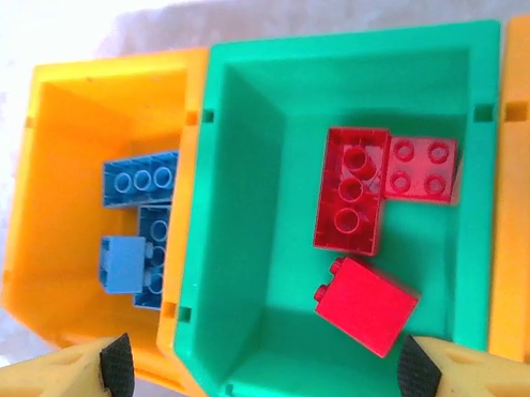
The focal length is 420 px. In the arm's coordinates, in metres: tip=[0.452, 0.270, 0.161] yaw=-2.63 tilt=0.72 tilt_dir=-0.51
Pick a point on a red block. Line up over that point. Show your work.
Red block: at (363, 302)
Going straight down, the gripper lands at: (367, 307)
Error right in the picture ≈ -0.002 m
Error up in the picture ≈ 0.002 m
Picture right, in the arm's axes = (cos(yaw), sin(yaw)) = (cos(-2.63), sin(-2.63)) = (-0.872, -0.490)
Picture up, in the arm's axes = (-sin(yaw), cos(yaw)) = (0.490, -0.872)
Move = error right × picture right + error up × picture up = -0.002 × (-0.872, -0.490) + 0.002 × (0.490, -0.872) = (0.003, -0.001) m
Goal = tip + move = (0.452, 0.270) + (0.003, -0.001) = (0.455, 0.269) m
Distance to move = √(0.003² + (-0.001)²) = 0.003 m
Lined up already (within 0.02 m)? 0.003 < 0.02, so yes
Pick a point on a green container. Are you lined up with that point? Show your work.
Green container: at (270, 361)
Going straight down, the gripper lands at: (367, 307)
Error right in the picture ≈ -0.058 m
Error up in the picture ≈ -0.033 m
Picture right, in the arm's axes = (cos(yaw), sin(yaw)) = (cos(-2.63), sin(-2.63)) = (-0.872, -0.490)
Picture up, in the arm's axes = (-sin(yaw), cos(yaw)) = (0.490, -0.872)
Move = error right × picture right + error up × picture up = -0.058 × (-0.872, -0.490) + (-0.033) × (0.490, -0.872) = (0.034, 0.057) m
Goal = tip + move = (0.452, 0.270) + (0.034, 0.057) = (0.486, 0.327) m
Distance to move = √(0.034² + 0.057²) = 0.066 m
Lined up (within 0.02 m)? 0.066 ≥ 0.02, so no
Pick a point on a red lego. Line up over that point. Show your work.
Red lego: at (420, 173)
Going straight down, the gripper lands at: (367, 307)
Error right in the picture ≈ 0.025 m
Error up in the picture ≈ 0.064 m
Picture right, in the arm's axes = (cos(yaw), sin(yaw)) = (cos(-2.63), sin(-2.63)) = (-0.872, -0.490)
Picture up, in the arm's axes = (-sin(yaw), cos(yaw)) = (0.490, -0.872)
Move = error right × picture right + error up × picture up = 0.025 × (-0.872, -0.490) + 0.064 × (0.490, -0.872) = (0.010, -0.068) m
Goal = tip + move = (0.452, 0.270) + (0.010, -0.068) = (0.462, 0.202) m
Distance to move = √(0.010² + (-0.068)²) = 0.069 m
Lined up already (within 0.02 m)? 0.069 ≥ 0.02, so no
